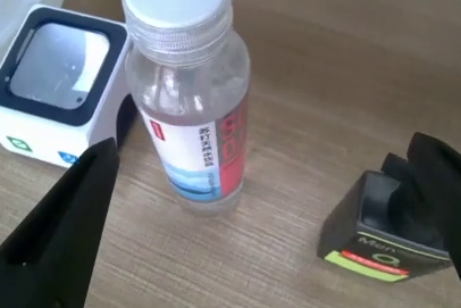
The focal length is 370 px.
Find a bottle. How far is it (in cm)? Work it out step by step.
Pixel: (189, 89)
Edge pixels: (128, 86), (248, 79)
Span in pixels = √((248 − 128)² + (86 − 79)²) = 120 px
Actual span ≈ 5.3 cm
Distance = focal length × actual span / span in pixels = 370 × 5.3 / 120 = 16.3 cm
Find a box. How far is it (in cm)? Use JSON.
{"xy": [387, 231], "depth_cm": 19.2}
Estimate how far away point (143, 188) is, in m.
0.30
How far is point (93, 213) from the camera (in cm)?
10.1
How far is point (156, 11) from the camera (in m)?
0.12
